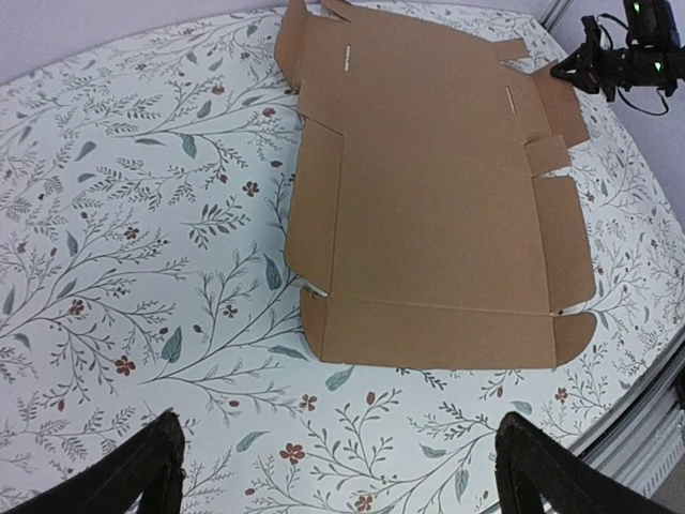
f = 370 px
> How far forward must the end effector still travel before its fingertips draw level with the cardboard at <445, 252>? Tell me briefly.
About 26.9 cm, forward only.
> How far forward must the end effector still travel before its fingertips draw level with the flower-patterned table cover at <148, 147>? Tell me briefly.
About 30.7 cm, forward only.
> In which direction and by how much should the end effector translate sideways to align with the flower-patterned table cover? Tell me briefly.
Roughly 21.2 cm left.
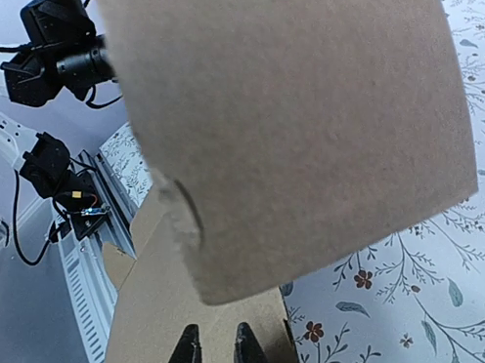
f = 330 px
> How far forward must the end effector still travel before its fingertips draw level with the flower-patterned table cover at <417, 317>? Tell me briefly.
About 7.9 cm, forward only.
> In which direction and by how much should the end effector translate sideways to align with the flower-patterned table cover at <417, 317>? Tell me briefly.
Roughly 16.3 cm right.
